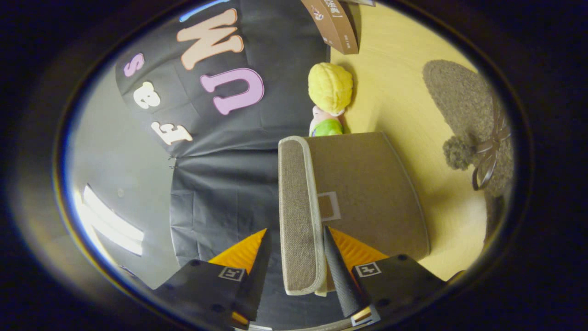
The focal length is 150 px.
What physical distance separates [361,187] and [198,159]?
1.215 metres

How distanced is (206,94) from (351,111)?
73.5 centimetres

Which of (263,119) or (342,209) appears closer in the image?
(342,209)

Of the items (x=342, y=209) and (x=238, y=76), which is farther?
(x=238, y=76)

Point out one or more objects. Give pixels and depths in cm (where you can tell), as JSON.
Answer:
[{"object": "yellow-haired doll", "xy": [330, 92], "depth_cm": 30.2}, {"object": "fuzzy brown shoe", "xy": [473, 124]}, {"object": "grey-brown woven fabric storage box", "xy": [367, 193], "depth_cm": 16.5}]

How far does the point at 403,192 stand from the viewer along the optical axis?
0.168 meters

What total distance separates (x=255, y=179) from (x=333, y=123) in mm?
667

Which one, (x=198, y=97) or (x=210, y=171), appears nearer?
(x=198, y=97)

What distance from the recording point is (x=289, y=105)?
0.736 m

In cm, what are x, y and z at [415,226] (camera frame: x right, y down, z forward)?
(15.6, 8.4, 13.9)

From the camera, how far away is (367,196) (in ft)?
0.534

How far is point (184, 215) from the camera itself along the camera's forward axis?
84.9 centimetres

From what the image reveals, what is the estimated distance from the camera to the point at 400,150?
0.704 ft

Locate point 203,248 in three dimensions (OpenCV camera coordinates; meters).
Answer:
(-0.641, 0.606, 0.745)

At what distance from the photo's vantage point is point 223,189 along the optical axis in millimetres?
913

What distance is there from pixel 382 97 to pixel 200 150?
3.959 ft

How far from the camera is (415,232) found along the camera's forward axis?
0.442 ft

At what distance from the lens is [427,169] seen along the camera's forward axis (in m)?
0.159
